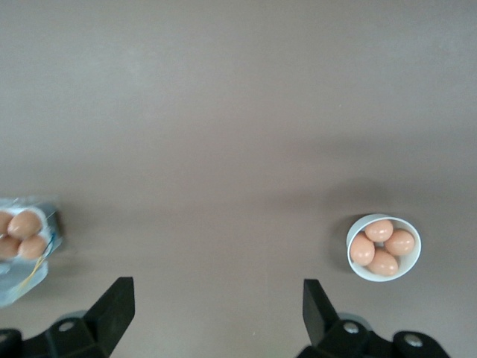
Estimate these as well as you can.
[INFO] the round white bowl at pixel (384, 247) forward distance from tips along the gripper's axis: 32.3 cm
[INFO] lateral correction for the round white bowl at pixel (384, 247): right
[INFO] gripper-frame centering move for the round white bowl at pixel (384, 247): 26.4 cm right and 9.5 cm down
